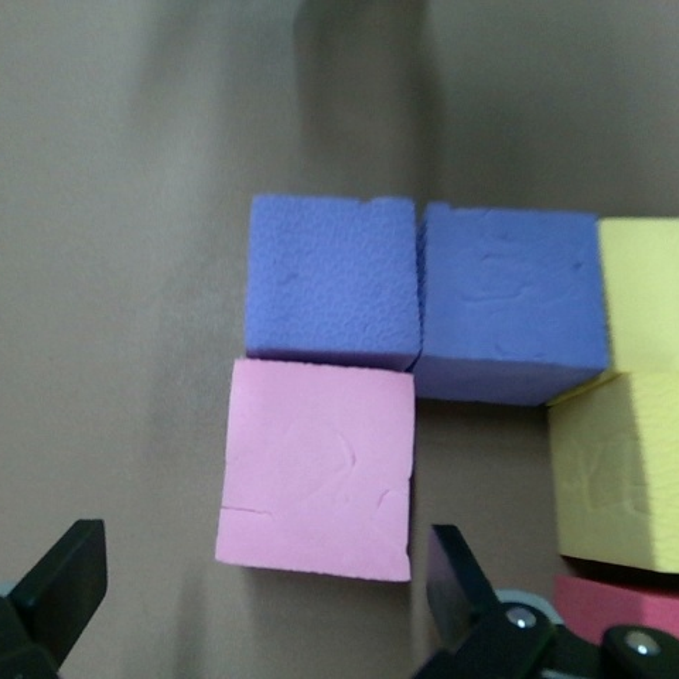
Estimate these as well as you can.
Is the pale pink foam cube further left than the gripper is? no
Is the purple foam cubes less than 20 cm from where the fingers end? yes
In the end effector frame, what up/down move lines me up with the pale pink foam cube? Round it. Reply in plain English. The gripper's vertical error to the pale pink foam cube, expressed in its own frame, is 2 cm up.
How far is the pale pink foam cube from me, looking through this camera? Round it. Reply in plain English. The distance between the lens and the pale pink foam cube is 17 cm.
